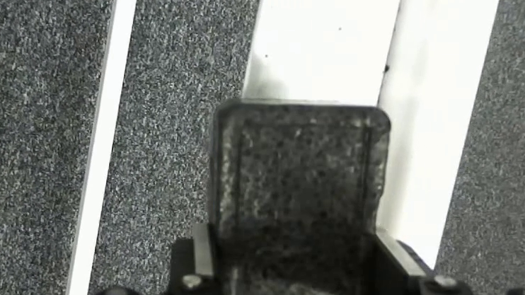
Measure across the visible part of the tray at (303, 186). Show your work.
Real size ≈ 5.1 cm
Edge pixels: (209, 220), (367, 236)
Size in the image = √((367 − 209)² + (236 − 220)²) = 159 px
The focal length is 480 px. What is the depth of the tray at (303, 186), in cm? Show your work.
Depth = focal length × real size / size in the image = 480 × 5.1 / 159 = 15.4 cm
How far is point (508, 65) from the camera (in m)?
1.315
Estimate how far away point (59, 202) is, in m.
0.925
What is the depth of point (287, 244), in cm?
15.4
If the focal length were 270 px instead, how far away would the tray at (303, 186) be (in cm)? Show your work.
Depth = focal length × real size / size in the image = 270 × 5.1 / 159 = 8.7 cm
